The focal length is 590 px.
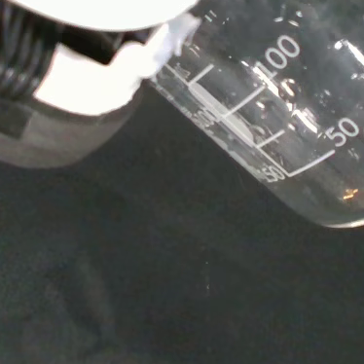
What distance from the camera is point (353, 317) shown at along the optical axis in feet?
1.081

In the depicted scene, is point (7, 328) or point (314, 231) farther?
point (314, 231)

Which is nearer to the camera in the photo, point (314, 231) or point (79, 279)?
point (79, 279)

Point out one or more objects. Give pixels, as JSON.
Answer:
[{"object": "held beaker", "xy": [342, 95]}]

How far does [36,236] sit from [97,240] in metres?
0.028

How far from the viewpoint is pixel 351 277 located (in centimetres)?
32.8

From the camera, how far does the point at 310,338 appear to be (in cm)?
32.0

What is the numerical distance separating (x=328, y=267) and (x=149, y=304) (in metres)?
0.102

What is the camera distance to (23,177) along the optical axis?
26.6 cm

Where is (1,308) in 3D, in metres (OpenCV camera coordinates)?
(-0.079, 0.055, 0.265)

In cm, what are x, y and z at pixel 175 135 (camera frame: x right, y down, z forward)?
(-0.3, -2.3, 28.9)

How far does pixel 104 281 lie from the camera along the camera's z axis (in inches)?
11.03

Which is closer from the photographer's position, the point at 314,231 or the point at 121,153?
the point at 121,153

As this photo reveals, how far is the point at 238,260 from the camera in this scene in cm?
30.4

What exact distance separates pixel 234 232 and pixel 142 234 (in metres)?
0.049

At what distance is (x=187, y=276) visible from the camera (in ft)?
0.966

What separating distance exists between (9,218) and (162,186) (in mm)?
72

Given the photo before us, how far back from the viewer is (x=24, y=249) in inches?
10.52
